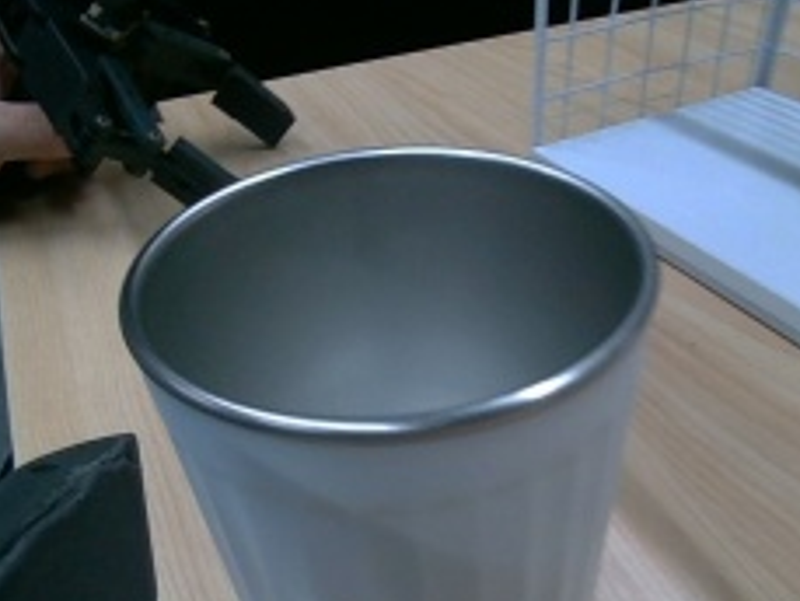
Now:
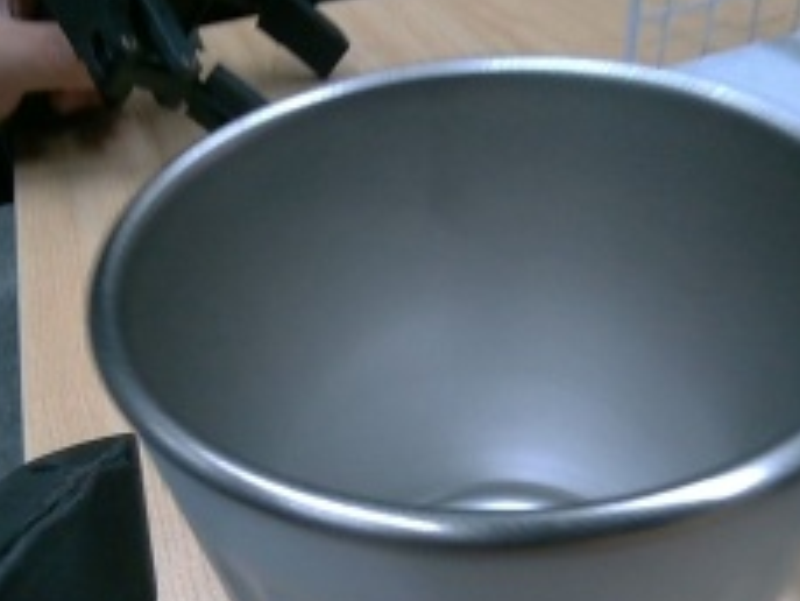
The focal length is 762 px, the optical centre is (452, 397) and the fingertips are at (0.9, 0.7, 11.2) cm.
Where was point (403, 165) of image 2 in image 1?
[336, 220]
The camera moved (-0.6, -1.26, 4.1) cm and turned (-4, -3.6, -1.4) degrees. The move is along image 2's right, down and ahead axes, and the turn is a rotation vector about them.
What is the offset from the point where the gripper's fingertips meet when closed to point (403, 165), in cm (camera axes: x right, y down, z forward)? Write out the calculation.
Same point in image 1: (336, 220)
Lens distortion: small
Corrected for the turn = (336, 220) rotated by (4, 3.6, 1.4) degrees = (388, 162)
Parallax in x = 388 - 403 = -15 px
Pixels from centre = 388 - 452 = -64 px
Depth = (focal length * move right - pixels from centre * move ahead) / parallax = (762 * (-0.6) - (-64) * 4.1) / (-15) = (-457.2 - (-262.4)) / (-15) = -194.8 / (-15) = 13.0 cm
Right of the camera = (x - centre x) * depth / focal length = (403 - 452) * 13.0 / 762 = -0.8 cm
Down from the camera = (y - centre y) * depth / focal length = (165 - 397) * 13.0 / 762 = -4.0 cm
From the fingertips = (right, down, depth) - fingertips = (-0.8, -4.0, 13.0) - (0.9, 0.7, 11.2) = (-1.7, -4.7, 1.8) cm
Would closing now pinch that exact spot? no
